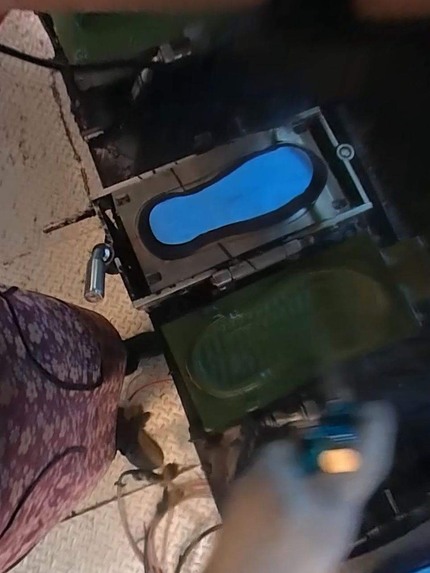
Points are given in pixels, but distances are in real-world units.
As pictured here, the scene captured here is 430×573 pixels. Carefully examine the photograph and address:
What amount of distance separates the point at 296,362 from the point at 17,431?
0.36m

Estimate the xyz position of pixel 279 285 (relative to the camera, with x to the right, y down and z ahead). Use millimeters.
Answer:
(98, -1, 528)

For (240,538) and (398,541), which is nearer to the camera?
(240,538)

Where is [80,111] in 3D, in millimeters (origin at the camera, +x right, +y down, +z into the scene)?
(-274, -357, 704)

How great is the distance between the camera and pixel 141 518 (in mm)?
1233

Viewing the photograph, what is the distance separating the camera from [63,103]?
1.40m

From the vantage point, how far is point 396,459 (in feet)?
2.07

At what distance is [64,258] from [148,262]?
0.97m

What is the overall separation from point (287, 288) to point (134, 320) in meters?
0.92

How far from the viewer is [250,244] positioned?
505 mm

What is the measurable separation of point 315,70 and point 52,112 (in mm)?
1277

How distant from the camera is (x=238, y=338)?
20.19 inches

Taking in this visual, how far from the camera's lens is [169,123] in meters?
0.69

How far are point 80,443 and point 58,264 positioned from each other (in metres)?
1.00

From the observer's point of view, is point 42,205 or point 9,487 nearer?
point 9,487

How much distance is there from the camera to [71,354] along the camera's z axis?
447mm

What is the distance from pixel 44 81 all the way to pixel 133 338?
1.14 meters

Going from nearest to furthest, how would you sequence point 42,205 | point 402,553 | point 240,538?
point 240,538
point 402,553
point 42,205

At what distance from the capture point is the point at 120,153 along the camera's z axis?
0.68m

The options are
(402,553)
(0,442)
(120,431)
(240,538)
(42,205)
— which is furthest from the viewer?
(42,205)

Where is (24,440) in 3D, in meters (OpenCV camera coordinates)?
(-0.165, 0.134, 0.301)

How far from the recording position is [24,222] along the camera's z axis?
1.36 metres

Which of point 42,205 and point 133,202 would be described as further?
point 42,205
